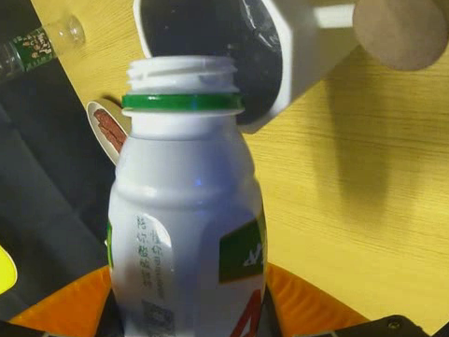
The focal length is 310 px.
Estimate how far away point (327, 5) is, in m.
0.104
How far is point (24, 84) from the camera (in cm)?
68.6
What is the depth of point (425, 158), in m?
0.209
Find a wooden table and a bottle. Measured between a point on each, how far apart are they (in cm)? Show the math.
Wooden table: pixel (429, 188), depth ≈ 21.8 cm
Bottle: pixel (187, 234), depth ≈ 8.1 cm
Difference in the image plane ≈ 21.8 cm
Depth difference = 21.8 − 8.1 = 13.7 cm
Straight-line distance = √(difference in the image plane² + depth difference²) = √(21.8² + 13.7²) = 25.7 cm
